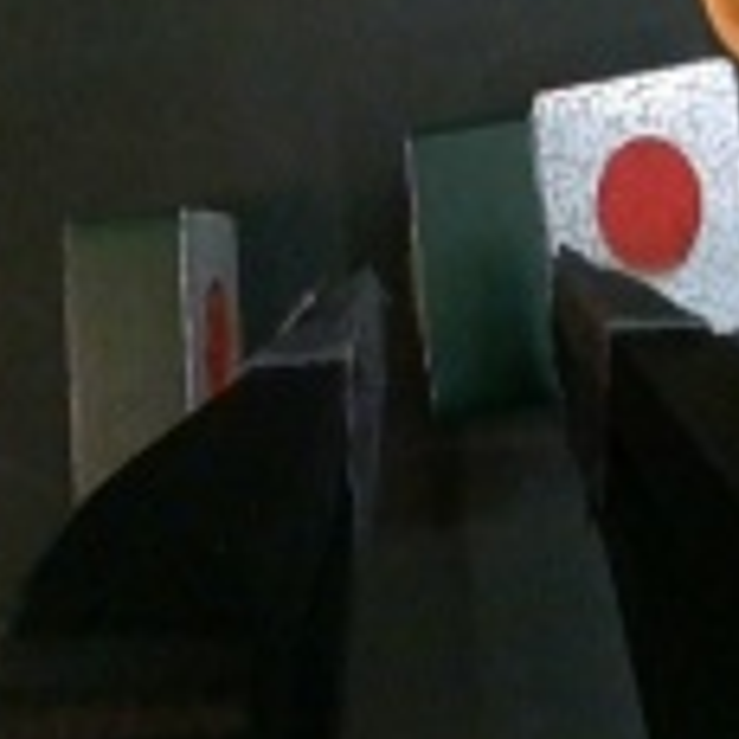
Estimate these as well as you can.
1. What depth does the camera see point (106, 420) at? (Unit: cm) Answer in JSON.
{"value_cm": 17}
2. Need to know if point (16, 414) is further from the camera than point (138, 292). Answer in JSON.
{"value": true}
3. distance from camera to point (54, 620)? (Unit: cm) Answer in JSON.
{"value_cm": 8}
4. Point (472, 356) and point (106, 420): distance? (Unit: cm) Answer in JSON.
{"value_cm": 6}
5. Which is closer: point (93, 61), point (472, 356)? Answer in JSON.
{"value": "point (472, 356)"}
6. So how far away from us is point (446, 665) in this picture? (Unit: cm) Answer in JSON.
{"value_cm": 20}
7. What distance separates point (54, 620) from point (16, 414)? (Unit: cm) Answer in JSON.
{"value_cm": 13}
